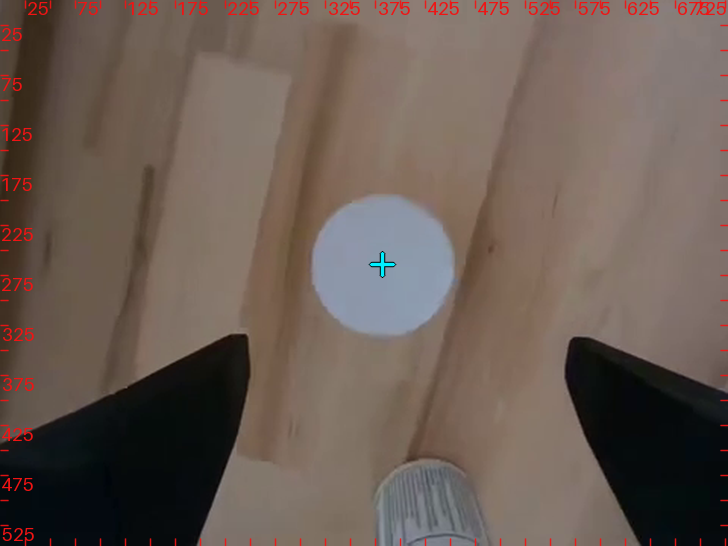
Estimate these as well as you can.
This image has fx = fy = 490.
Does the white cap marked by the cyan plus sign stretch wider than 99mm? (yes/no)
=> no
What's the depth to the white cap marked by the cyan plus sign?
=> Along the camera's viewing axis, the white cap marked by the cyan plus sign is 154mm out.
